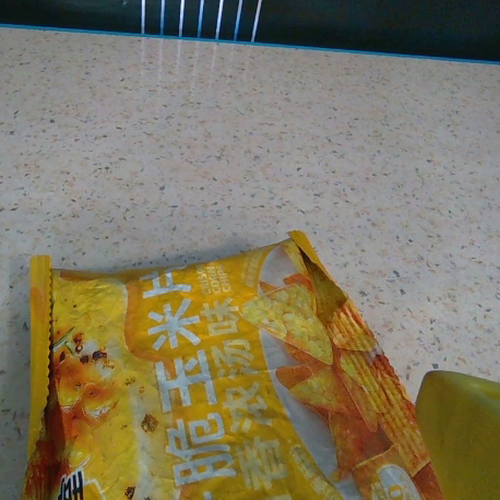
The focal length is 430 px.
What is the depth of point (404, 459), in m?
0.132
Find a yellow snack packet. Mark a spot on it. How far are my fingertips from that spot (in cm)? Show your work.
Where the fingertips would meet: at (203, 393), depth ≈ 9.3 cm
Yellow snack packet: at (209, 380), depth ≈ 12.5 cm
Forward = object depth - fingertip depth = 12.5 - 9.3 = 3.2 cm
Right of the fingertips ≈ 0.2 cm
Down from the fingertips ≈ 0.8 cm
Straight-line distance = √(forward² + right² + down²) = √(3.2² + 0.2² + 0.8²) = 3.3 cm
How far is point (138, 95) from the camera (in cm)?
31.7
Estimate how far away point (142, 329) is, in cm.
13.8
